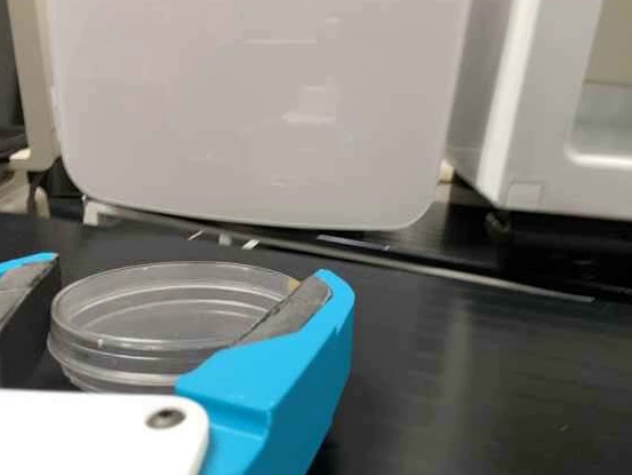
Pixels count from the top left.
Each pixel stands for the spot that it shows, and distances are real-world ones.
1. Please give distance of pixel <565, 44> from pixel <189, 144>.
Roughly 9.6 in
2. From the camera, how far is pixel <565, 44>?
Roughly 11.2 in
3. depth of pixel <189, 144> relative to pixel <570, 206>, how much more
Roughly 2.1 in
4. Pixel <588, 222>: less than 5.8 in from camera? True or false?
False
5. Range to pixel <290, 197>?
Roughly 14.5 in
